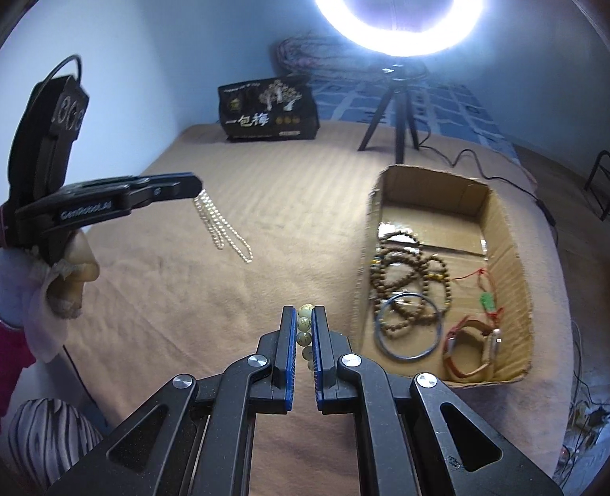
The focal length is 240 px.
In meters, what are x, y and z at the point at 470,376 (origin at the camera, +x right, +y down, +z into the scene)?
(0.155, 0.119, 0.164)

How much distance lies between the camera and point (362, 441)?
0.157ft

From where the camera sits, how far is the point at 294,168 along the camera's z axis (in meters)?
0.437

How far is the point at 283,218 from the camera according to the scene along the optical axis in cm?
35.2

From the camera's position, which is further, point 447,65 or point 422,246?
point 447,65

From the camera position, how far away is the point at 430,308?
0.743ft

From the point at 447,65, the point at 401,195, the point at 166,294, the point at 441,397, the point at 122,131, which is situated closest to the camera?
the point at 441,397

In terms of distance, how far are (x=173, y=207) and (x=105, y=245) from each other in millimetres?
183

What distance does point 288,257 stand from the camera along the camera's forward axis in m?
0.305

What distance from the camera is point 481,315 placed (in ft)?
0.684

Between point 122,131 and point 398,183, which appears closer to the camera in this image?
point 398,183

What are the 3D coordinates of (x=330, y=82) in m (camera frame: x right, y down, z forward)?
(0.119, -0.762, 0.929)

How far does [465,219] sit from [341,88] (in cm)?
82.3

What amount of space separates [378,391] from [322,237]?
10.35 inches

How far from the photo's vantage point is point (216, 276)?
0.300 metres

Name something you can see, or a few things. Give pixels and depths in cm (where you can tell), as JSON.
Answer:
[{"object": "metal bangle", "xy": [409, 328]}, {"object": "green charm", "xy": [487, 300], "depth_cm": 21.7}, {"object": "box", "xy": [510, 241], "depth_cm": 20.4}, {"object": "necklace", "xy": [223, 229]}, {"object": "watch", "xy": [475, 348], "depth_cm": 18.8}, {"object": "pale beaded bracelet", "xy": [305, 326]}]

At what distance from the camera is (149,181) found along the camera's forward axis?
0.462 feet

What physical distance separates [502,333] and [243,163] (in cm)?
52.2
